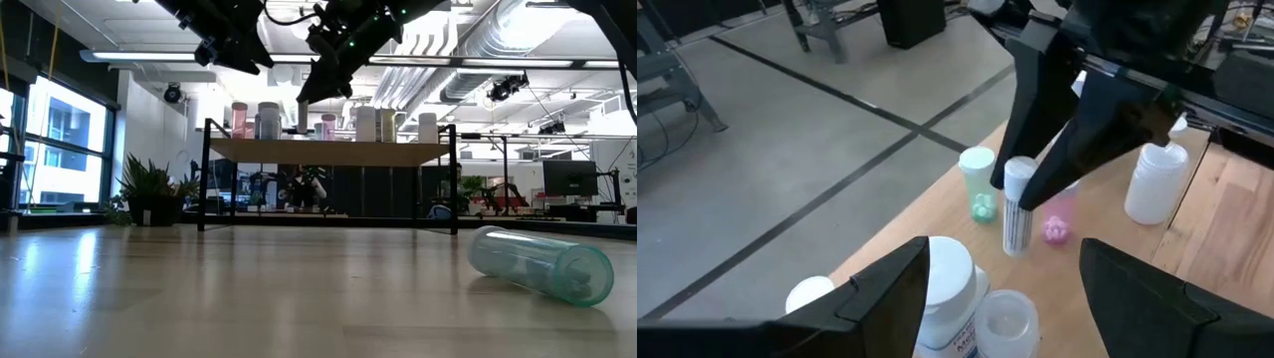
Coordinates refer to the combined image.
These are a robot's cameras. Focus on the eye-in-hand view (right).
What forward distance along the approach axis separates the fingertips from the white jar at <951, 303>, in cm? about 3.5 centimetres
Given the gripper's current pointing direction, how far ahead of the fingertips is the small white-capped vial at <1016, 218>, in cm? about 9.9 centimetres
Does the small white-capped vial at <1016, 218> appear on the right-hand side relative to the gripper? yes
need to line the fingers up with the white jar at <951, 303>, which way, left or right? left
